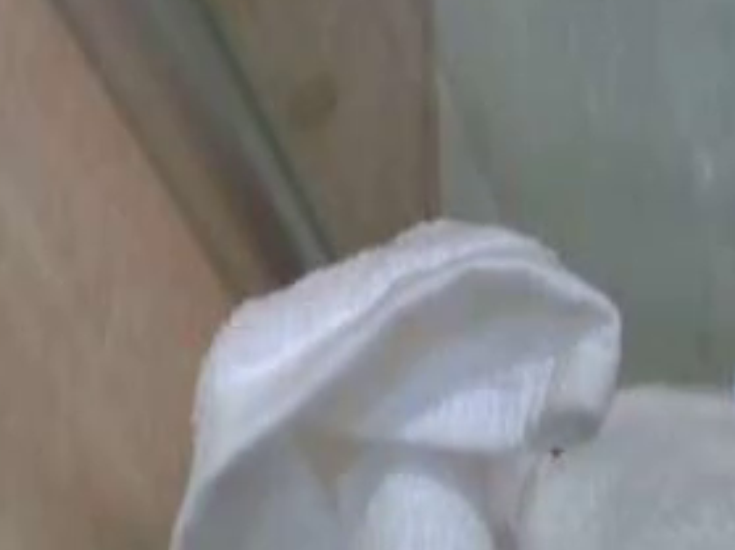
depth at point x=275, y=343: 7.6 in.
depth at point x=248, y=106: 15.6 in.
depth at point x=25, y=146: 12.6 in.
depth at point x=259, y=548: 7.5 in.
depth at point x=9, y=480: 10.9 in.
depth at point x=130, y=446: 13.2 in.
